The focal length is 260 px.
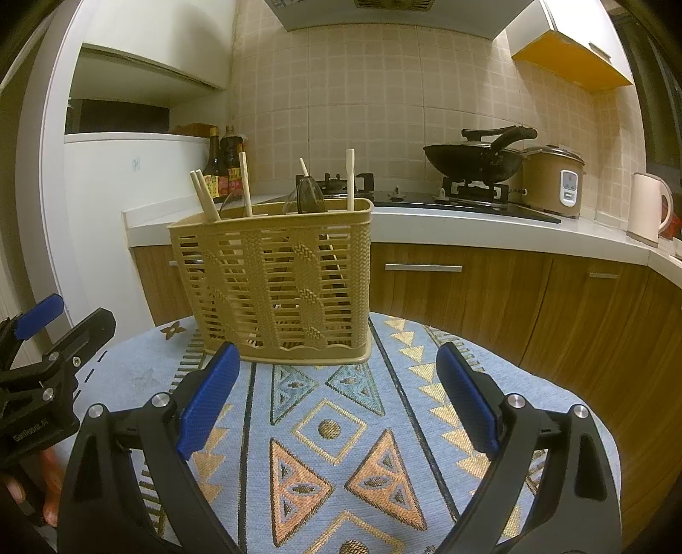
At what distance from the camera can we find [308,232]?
7.67 inches

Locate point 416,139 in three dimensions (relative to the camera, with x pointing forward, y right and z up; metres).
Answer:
(0.874, 0.292, 0.533)

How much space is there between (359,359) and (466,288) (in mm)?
324

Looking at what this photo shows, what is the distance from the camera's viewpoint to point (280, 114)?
35.10 inches

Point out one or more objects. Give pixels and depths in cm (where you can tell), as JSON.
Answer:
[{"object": "black wok", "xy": [473, 160], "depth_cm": 56.4}, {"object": "white kettle", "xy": [650, 209]}, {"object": "rice cooker", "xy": [554, 181], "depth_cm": 62.8}]

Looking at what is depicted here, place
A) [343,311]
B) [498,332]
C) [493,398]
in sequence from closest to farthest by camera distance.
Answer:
[493,398]
[343,311]
[498,332]

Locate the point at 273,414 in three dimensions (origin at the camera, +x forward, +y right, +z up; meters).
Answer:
(0.192, -0.055, -0.113)

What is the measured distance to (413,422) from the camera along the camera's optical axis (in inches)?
7.09

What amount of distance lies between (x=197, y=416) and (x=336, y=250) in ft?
0.517

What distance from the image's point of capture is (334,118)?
34.62 inches

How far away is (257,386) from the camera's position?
0.726 feet

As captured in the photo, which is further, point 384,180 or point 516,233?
point 384,180

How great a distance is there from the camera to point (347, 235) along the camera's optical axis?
19.7 cm

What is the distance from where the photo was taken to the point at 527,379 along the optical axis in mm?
198

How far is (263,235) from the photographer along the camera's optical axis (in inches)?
7.76

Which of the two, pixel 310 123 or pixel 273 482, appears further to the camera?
pixel 310 123

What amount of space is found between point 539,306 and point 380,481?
54.4cm

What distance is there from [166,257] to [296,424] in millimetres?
536
